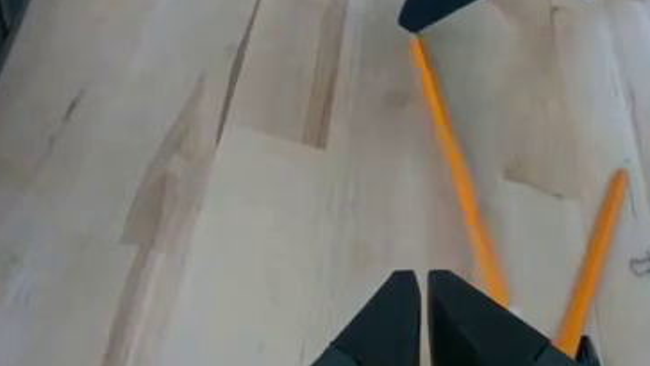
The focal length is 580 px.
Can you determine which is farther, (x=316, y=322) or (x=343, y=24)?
(x=343, y=24)

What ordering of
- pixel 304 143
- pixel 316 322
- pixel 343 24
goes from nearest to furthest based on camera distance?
pixel 316 322
pixel 304 143
pixel 343 24

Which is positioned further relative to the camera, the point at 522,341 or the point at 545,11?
the point at 545,11

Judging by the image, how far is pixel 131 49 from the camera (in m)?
0.254

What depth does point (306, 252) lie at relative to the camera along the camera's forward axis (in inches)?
8.81

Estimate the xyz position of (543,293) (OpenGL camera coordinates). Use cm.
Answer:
(9.6, -4.8, -24.5)

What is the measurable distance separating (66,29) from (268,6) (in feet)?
0.307

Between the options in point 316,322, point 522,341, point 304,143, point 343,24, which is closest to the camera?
point 522,341

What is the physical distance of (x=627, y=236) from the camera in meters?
0.277

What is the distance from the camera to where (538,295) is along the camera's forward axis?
243mm

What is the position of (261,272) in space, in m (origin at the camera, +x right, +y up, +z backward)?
(-0.023, -0.033, -0.214)

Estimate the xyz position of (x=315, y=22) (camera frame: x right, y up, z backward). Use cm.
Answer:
(-0.4, 8.2, -29.7)

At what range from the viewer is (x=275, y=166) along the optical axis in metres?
0.242

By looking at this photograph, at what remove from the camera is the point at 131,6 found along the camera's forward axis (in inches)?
10.52

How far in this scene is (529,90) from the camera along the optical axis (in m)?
0.318

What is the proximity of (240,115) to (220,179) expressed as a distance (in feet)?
0.113

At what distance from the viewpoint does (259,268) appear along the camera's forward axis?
0.705 feet

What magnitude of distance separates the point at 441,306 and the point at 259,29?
22.1 cm

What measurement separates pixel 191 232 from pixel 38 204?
0.170 feet

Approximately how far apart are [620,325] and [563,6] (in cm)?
22.7

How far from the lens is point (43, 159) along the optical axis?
215 mm

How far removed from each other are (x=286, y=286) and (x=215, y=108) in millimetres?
84

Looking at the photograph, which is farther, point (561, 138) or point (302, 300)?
point (561, 138)
